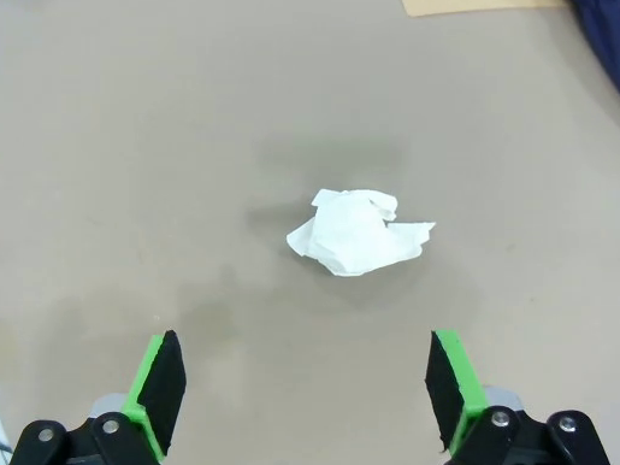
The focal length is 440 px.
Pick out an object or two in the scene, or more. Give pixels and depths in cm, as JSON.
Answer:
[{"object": "crumpled paper wad", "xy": [358, 236], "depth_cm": 21.5}]

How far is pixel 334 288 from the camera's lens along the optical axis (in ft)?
0.791

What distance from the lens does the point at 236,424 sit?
24.3 cm

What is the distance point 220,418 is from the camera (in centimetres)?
24.3

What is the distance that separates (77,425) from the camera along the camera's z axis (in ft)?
0.801

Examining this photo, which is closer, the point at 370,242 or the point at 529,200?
the point at 370,242

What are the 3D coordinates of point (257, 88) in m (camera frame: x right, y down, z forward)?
(-0.030, -0.082, 0.238)

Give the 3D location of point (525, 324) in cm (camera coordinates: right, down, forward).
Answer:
(13.1, 5.7, 24.1)

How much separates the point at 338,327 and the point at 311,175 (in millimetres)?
86

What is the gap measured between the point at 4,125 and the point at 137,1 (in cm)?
12.3

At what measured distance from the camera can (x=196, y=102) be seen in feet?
0.783

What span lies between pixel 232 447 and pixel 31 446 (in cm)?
18.7

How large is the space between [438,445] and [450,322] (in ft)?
0.265

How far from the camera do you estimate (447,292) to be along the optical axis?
24.1 centimetres

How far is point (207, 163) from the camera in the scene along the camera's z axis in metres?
0.240

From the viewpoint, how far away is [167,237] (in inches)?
9.48
